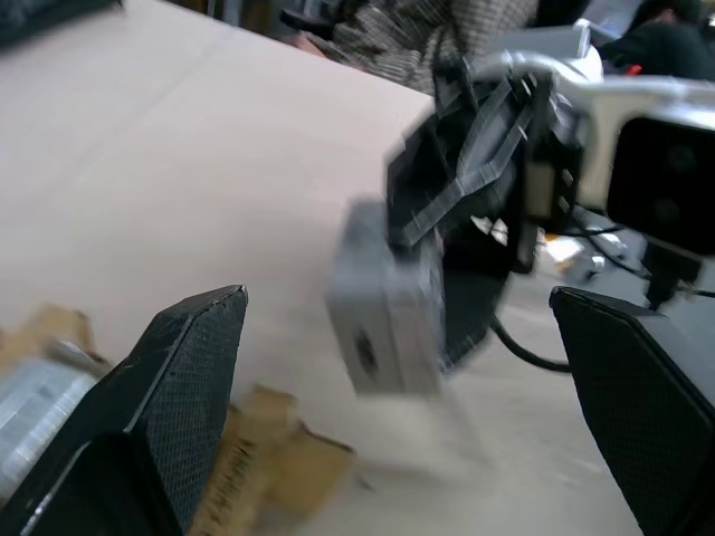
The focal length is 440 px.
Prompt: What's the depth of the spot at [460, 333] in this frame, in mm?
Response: 132 mm

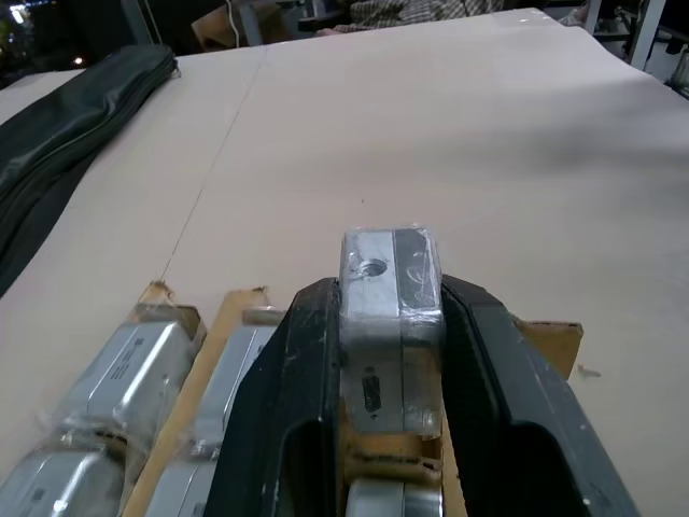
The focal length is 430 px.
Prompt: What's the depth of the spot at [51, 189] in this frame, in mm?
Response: 313 mm

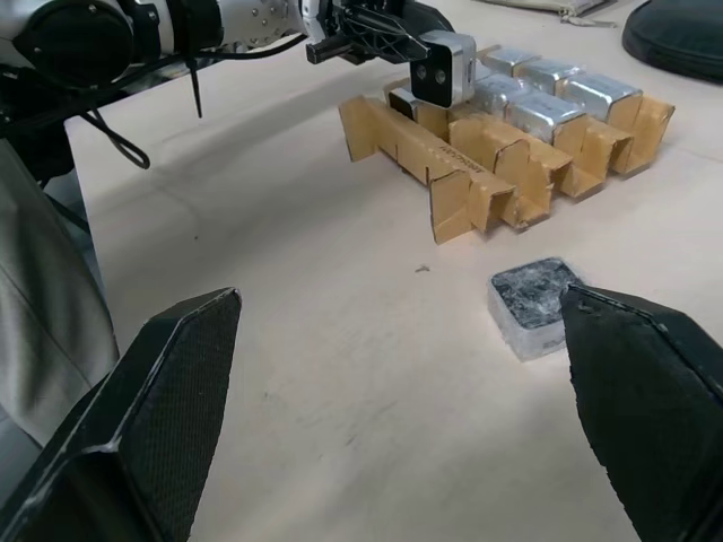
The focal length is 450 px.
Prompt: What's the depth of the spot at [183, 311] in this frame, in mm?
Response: 79 mm

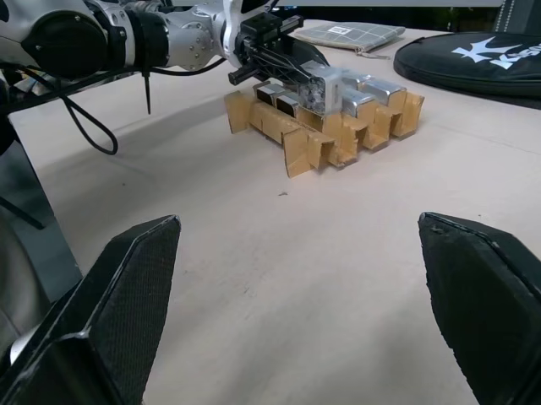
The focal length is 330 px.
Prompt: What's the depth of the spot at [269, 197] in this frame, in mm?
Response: 316 mm

